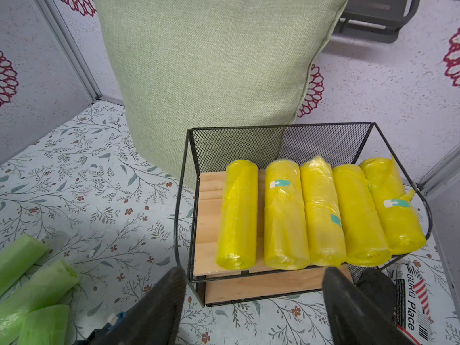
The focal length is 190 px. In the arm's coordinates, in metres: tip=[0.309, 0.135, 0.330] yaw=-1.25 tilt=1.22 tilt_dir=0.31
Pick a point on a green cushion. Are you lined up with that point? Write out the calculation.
Green cushion: at (210, 62)
Where the gripper would land if lowered vertically: (246, 338)
Error right in the image ≈ -0.070 m
Error up in the image ≈ 0.289 m
Image right, in the arm's axes = (cos(yaw), sin(yaw)) = (cos(-1.25), sin(-1.25)) = (0.315, -0.949)
Image up, in the arm's axes = (-sin(yaw), cos(yaw)) = (0.949, 0.315)
Move = error right * image right + error up * image up = -0.070 * (0.315, -0.949) + 0.289 * (0.949, 0.315) = (0.252, 0.157) m
New position = tip + move = (0.309, 0.135) + (0.252, 0.157) = (0.561, 0.292) m
Distance to move = sqrt(0.252^2 + 0.157^2) = 0.297 m
Lined up (within 0.02 m)? 0.297 >= 0.02, so no
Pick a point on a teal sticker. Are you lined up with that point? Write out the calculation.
Teal sticker: at (390, 203)
Where the gripper would land if lowered vertically: (246, 338)
Error right in the image ≈ 0.187 m
Error up in the image ≈ 0.118 m
Image right, in the arm's axes = (cos(yaw), sin(yaw)) = (cos(-1.25), sin(-1.25)) = (0.315, -0.949)
Image up, in the arm's axes = (-sin(yaw), cos(yaw)) = (0.949, 0.315)
Move = error right * image right + error up * image up = 0.187 * (0.315, -0.949) + 0.118 * (0.949, 0.315) = (0.171, -0.140) m
New position = tip + move = (0.309, 0.135) + (0.171, -0.140) = (0.480, -0.005) m
Distance to move = sqrt(0.171^2 + (-0.140)^2) = 0.221 m
Lined up (within 0.02 m)? 0.221 >= 0.02, so no
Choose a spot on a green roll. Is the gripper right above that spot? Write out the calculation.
Green roll: at (45, 322)
Where the gripper would land if lowered vertically: (246, 338)
Error right in the image ≈ -0.302 m
Error up in the image ≈ 0.010 m
Image right, in the arm's axes = (cos(yaw), sin(yaw)) = (cos(-1.25), sin(-1.25)) = (0.315, -0.949)
Image up, in the arm's axes = (-sin(yaw), cos(yaw)) = (0.949, 0.315)
Move = error right * image right + error up * image up = -0.302 * (0.315, -0.949) + 0.010 * (0.949, 0.315) = (-0.086, 0.290) m
New position = tip + move = (0.309, 0.135) + (-0.086, 0.290) = (0.223, 0.425) m
Distance to move = sqrt((-0.086)^2 + 0.290^2) = 0.302 m
Lined up (within 0.02 m)? 0.302 >= 0.02, so no
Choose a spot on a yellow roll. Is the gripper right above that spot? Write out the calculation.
Yellow roll: at (287, 249)
Where the gripper would land if lowered vertically: (246, 338)
Error right in the image ≈ 0.041 m
Error up in the image ≈ 0.058 m
Image right, in the arm's axes = (cos(yaw), sin(yaw)) = (cos(-1.25), sin(-1.25)) = (0.315, -0.949)
Image up, in the arm's axes = (-sin(yaw), cos(yaw)) = (0.949, 0.315)
Move = error right * image right + error up * image up = 0.041 * (0.315, -0.949) + 0.058 * (0.949, 0.315) = (0.068, -0.021) m
New position = tip + move = (0.309, 0.135) + (0.068, -0.021) = (0.377, 0.114) m
Distance to move = sqrt(0.068^2 + (-0.021)^2) = 0.071 m
Lined up (within 0.02 m)? 0.071 >= 0.02, so no
